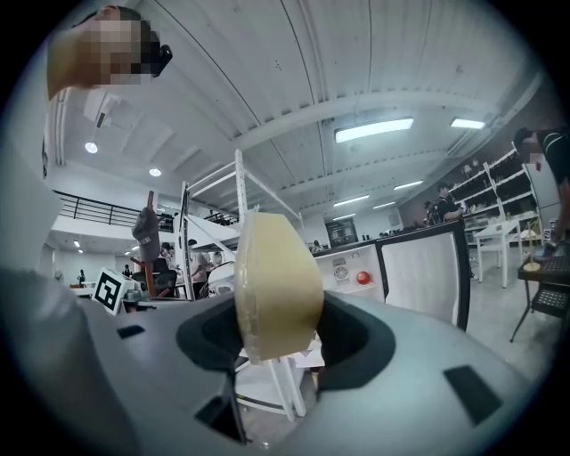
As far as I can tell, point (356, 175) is 2.95 m from the camera.
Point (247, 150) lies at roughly 1.91 m from the camera.
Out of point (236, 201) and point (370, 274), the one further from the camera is point (236, 201).
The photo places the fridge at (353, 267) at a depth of 0.83 m.
